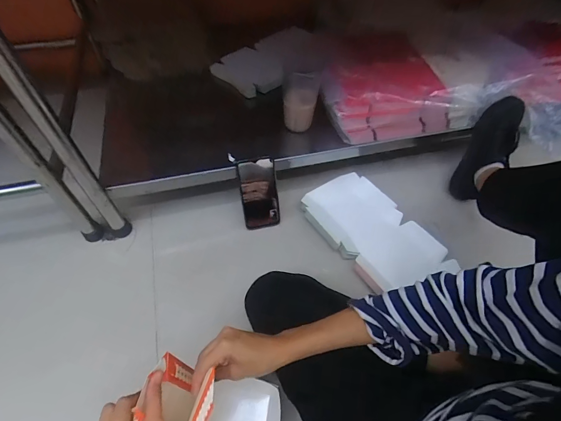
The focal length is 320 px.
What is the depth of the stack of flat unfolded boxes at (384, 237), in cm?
69.4
